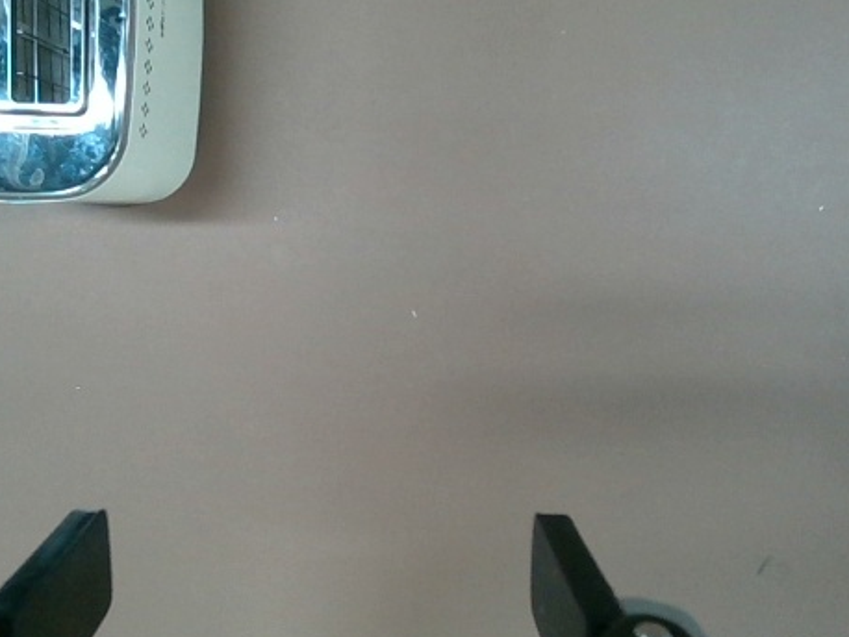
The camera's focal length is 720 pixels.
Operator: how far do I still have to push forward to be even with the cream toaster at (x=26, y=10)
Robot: About 0.294 m.
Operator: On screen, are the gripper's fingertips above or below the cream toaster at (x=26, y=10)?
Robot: Below.
